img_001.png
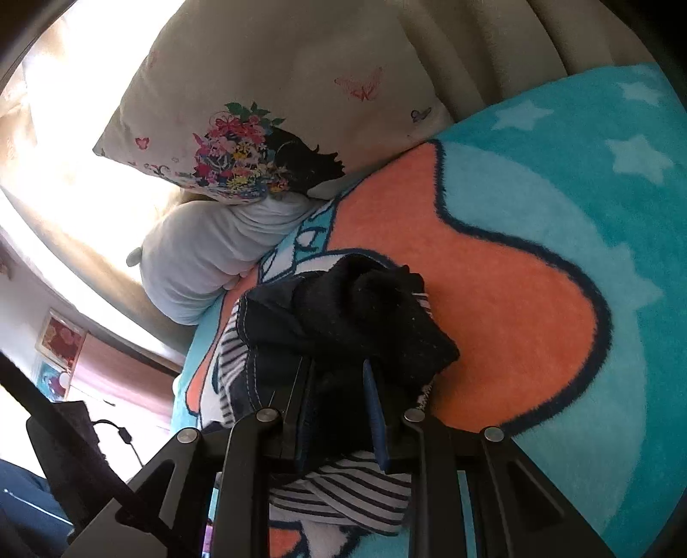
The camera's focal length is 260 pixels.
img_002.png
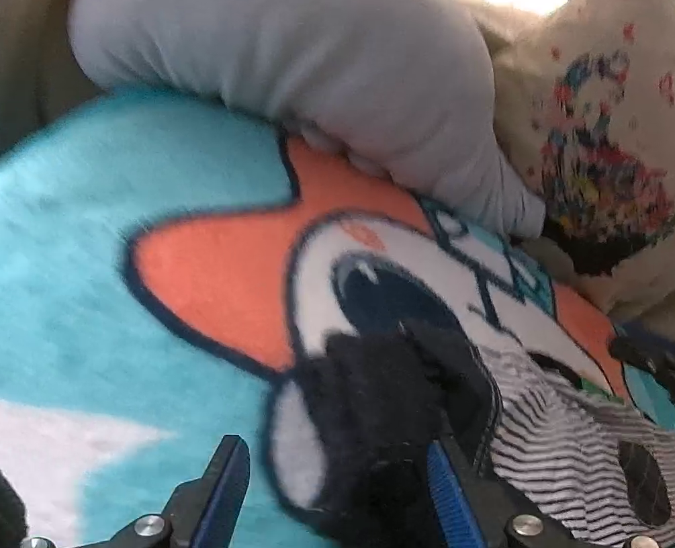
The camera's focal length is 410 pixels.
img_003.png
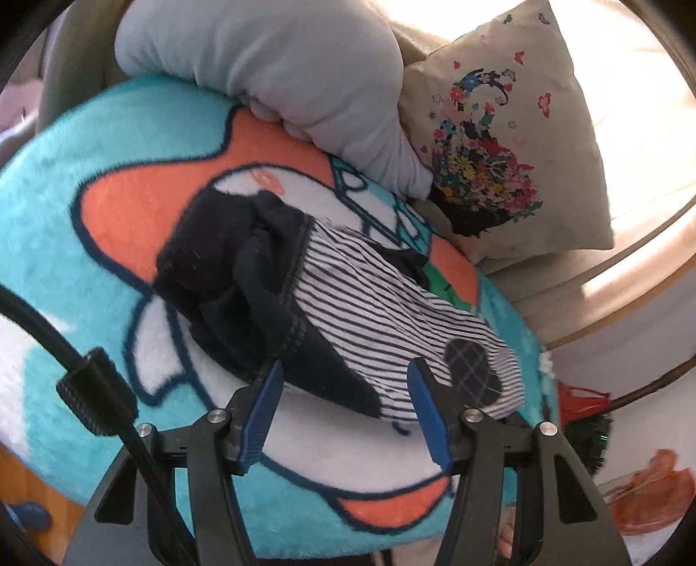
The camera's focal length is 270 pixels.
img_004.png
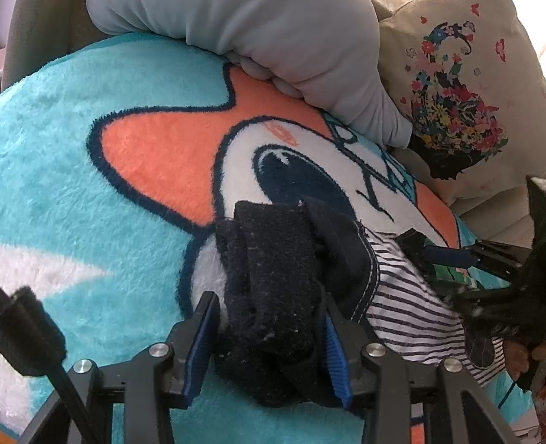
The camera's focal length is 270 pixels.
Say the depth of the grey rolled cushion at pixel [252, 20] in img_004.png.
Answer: 20.8 cm
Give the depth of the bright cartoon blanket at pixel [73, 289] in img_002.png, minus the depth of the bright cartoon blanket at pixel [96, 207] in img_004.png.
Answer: 3.9 cm
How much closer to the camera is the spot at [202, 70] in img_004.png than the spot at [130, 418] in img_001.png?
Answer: 90.8 cm
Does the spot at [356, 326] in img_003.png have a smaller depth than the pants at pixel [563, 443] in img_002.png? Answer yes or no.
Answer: Yes
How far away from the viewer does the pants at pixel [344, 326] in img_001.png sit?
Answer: 11.9 cm
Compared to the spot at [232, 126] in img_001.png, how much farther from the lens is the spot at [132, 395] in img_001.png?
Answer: 105.3 cm
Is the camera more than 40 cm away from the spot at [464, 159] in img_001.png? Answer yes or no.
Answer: No
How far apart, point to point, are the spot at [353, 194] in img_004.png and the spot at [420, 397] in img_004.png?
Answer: 20.8 cm
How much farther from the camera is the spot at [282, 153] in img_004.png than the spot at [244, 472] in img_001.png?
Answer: 17.1 cm
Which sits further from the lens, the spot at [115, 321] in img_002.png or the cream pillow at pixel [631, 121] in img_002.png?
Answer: The cream pillow at pixel [631, 121] in img_002.png
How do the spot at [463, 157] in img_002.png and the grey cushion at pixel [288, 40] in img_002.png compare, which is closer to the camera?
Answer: The grey cushion at pixel [288, 40] in img_002.png
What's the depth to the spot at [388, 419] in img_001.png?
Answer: 7.8 cm
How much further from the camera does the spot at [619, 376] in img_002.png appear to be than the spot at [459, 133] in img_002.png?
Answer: 4.9 cm
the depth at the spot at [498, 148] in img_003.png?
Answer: 22.7 cm
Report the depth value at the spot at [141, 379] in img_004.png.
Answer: 5.9 cm
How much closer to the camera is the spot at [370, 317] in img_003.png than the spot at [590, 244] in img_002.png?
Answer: 18.1 cm
